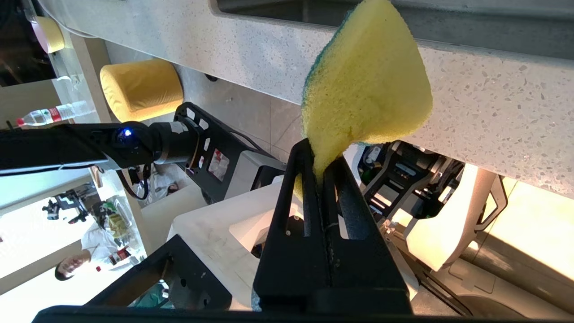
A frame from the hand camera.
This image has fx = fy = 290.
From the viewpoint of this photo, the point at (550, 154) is 0.232 metres away.
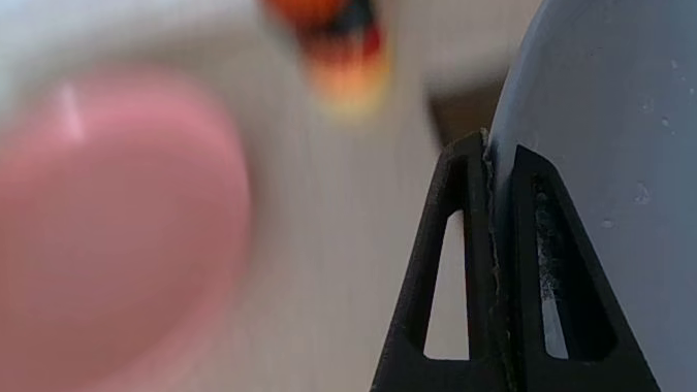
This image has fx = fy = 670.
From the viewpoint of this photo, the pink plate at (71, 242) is 0.431 metres away.
